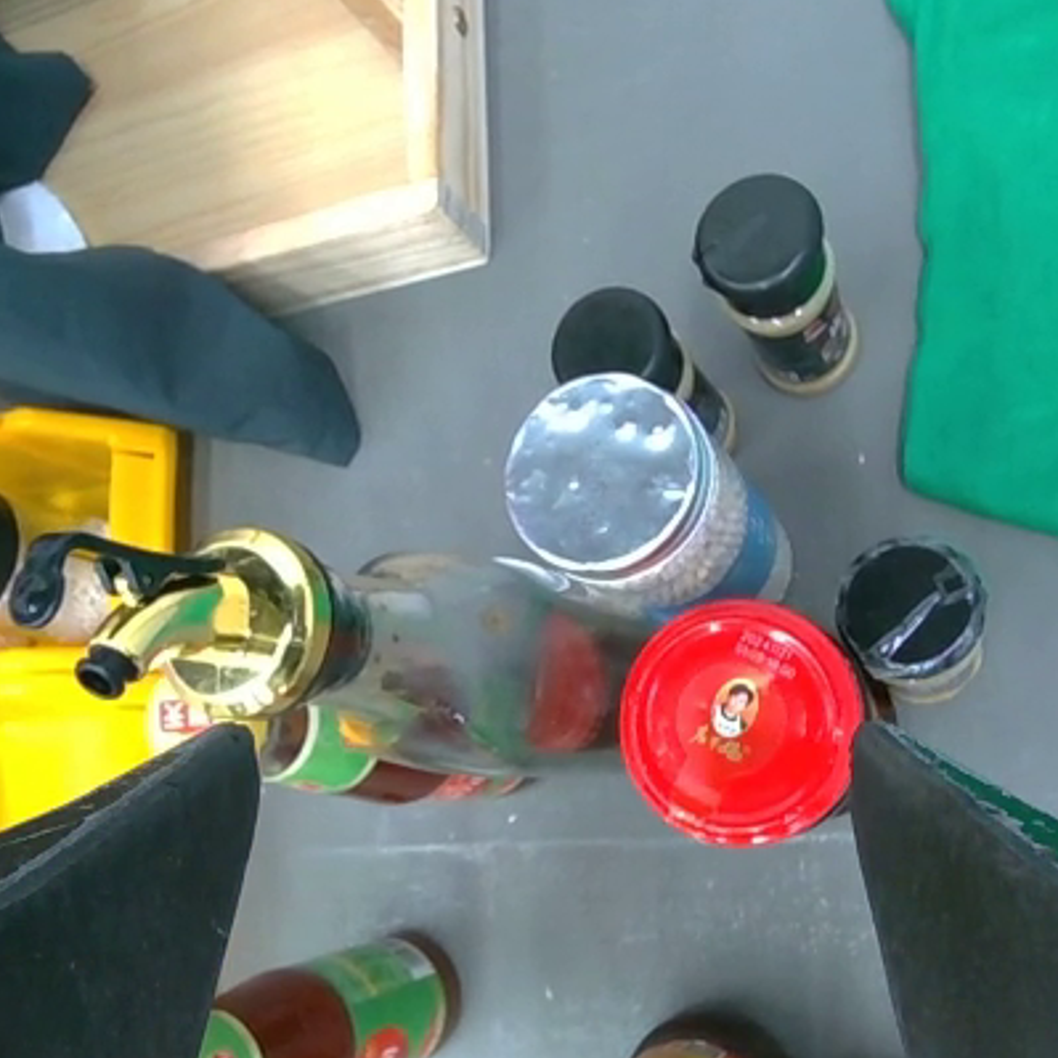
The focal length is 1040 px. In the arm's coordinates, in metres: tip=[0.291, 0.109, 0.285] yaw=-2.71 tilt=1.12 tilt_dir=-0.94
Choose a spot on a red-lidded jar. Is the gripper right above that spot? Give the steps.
Red-lidded jar: at (746, 701)
Going straight down, the gripper lands at: (751, 779)
Gap right in the image ≈ -0.001 m
Gap up in the image ≈ 0.020 m
Image right, in the arm's axes = (cos(yaw), sin(yaw)) = (cos(-2.71), sin(-2.71)) = (-0.908, -0.418)
Image up, in the arm's axes = (-sin(yaw), cos(yaw)) = (0.418, -0.908)
Move = gap right · image right + gap up · image up = -0.001 · (-0.908, -0.418) + 0.020 · (0.418, -0.908) = (0.009, -0.018) m
Target = tip + move = (0.291, 0.109) + (0.009, -0.018) = (0.300, 0.091) m
Distance to move = √(0.009² + (-0.018)²) = 0.02012 m
Lined up (within 0.02 m)? 0.02012 ≥ 0.02, so no
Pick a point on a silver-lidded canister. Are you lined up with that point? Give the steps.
Silver-lidded canister: at (627, 499)
Going straight down, the gripper lands at: (751, 779)
Gap right in the image ≈ -0.027 m
Gap up in the image ≈ 0.074 m
Image right, in the arm's axes = (cos(yaw), sin(yaw)) = (cos(-2.71), sin(-2.71)) = (-0.908, -0.418)
Image up, in the arm's axes = (-sin(yaw), cos(yaw)) = (0.418, -0.908)
Move = gap right · image right + gap up · image up = -0.027 · (-0.908, -0.418) + 0.074 · (0.418, -0.908) = (0.055, -0.056) m
Target = tip + move = (0.291, 0.109) + (0.055, -0.056) = (0.346, 0.053) m
Distance to move = √(0.055² + (-0.056)²) = 0.078 m
Lined up (within 0.02 m)? 0.078 ≥ 0.02, so no
